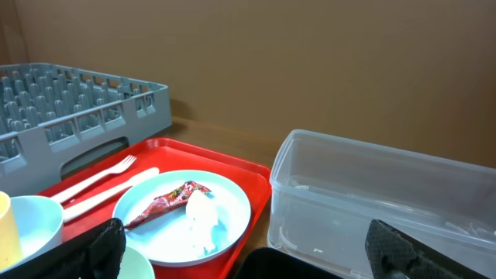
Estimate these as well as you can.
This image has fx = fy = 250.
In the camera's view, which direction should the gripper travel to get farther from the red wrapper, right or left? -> right
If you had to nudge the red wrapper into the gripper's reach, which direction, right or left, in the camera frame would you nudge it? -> right
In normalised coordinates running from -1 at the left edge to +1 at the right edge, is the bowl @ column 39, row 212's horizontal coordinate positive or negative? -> negative
